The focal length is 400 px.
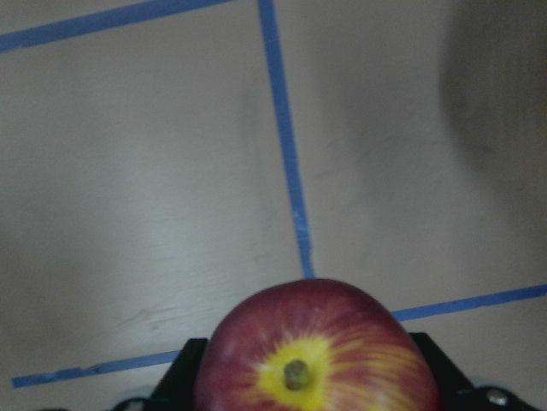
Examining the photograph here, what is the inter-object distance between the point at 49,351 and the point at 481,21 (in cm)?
37.8

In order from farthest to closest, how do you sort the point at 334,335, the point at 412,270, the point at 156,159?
1. the point at 412,270
2. the point at 156,159
3. the point at 334,335

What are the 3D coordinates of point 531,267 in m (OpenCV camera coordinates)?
(0.187, 0.045, 0.289)

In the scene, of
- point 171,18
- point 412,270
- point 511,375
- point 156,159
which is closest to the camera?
point 171,18

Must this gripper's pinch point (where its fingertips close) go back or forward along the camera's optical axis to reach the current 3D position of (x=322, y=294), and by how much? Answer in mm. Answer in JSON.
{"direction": "back", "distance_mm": 28}

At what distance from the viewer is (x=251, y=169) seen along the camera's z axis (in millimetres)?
264

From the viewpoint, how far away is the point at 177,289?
0.952ft

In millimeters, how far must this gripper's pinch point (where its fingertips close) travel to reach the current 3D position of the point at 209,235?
136

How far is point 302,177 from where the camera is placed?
0.266 metres

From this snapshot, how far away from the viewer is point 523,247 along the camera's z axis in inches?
11.17

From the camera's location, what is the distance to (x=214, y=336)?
13.7 centimetres

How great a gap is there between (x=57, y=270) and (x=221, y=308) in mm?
120

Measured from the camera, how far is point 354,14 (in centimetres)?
23.6

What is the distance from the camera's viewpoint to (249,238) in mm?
279

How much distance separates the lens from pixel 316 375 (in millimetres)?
121

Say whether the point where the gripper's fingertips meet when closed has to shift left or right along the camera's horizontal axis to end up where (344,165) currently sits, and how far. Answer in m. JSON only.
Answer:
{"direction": "right", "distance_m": 0.034}

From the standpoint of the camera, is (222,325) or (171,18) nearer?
(222,325)

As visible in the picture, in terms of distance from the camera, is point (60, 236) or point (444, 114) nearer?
point (444, 114)

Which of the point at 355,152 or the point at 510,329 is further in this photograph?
the point at 510,329

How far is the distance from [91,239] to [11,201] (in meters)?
0.057

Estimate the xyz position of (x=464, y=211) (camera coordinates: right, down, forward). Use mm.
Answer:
(131, 4, 275)

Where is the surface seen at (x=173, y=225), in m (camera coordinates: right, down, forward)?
(-0.070, 0.014, 0.275)

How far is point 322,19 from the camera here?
23.6 cm

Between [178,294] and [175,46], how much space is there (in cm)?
17.0

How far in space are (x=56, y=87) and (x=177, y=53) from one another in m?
0.079

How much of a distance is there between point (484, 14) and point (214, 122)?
0.575 ft

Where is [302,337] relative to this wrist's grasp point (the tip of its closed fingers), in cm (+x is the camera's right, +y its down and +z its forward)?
(-0.3, -1.6, -3.5)
